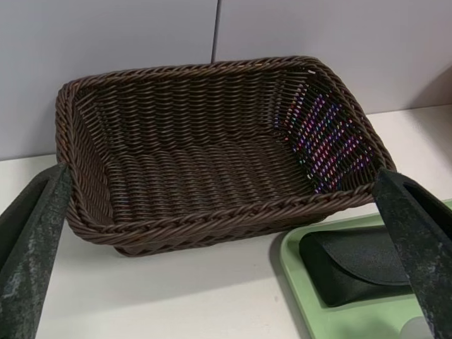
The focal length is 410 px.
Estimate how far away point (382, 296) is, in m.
0.385
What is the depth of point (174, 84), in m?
0.437
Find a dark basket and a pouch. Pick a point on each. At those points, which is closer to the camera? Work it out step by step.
Dark basket: pixel (190, 227), depth: about 32.4 cm
Pouch: pixel (354, 264), depth: about 37.8 cm
Comparison: 32.4 < 37.8
Closer to the camera: dark basket
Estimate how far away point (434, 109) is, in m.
0.584
